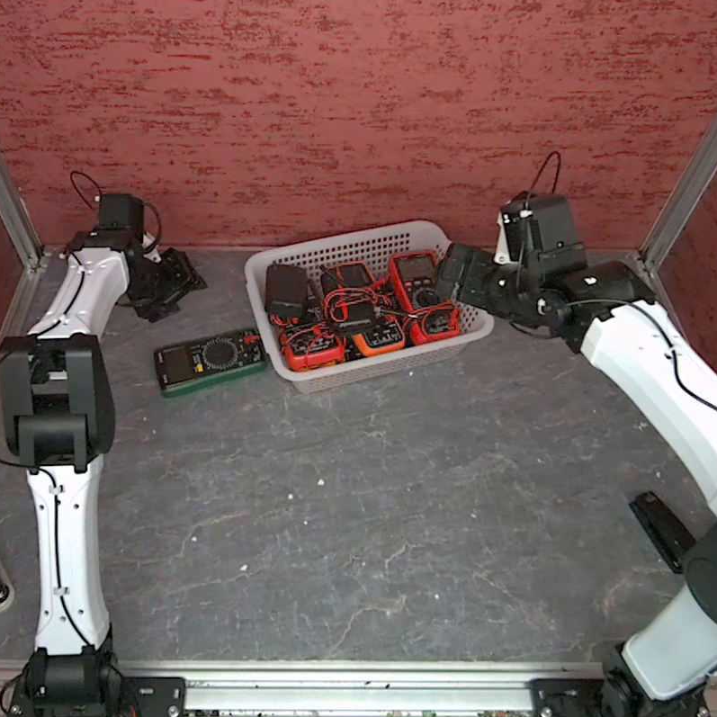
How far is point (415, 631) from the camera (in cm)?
81.6
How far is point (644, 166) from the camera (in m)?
1.13
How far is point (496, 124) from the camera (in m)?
1.05
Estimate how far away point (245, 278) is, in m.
1.05
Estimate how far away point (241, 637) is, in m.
0.81
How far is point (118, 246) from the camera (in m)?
0.79
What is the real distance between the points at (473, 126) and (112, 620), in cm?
89.3
